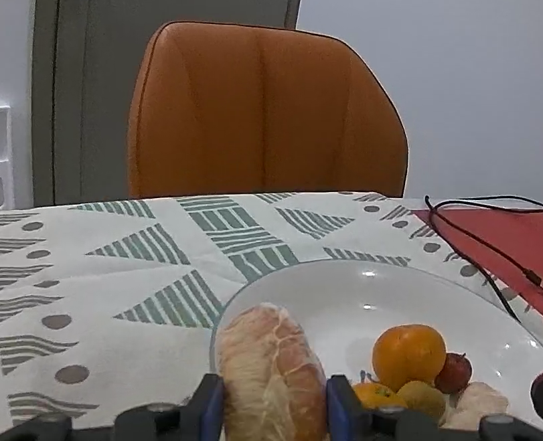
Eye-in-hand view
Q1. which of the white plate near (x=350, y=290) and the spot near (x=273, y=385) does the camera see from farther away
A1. the white plate

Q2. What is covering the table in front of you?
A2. The table is covered by a white cloth with green-grey triangles, stripes and dark spots.

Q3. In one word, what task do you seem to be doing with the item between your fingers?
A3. Grasping

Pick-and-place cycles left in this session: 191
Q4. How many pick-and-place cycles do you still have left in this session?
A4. I have 191 pick-and-place cycles left in this session.

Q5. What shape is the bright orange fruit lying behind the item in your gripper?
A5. It is round, like a ball.

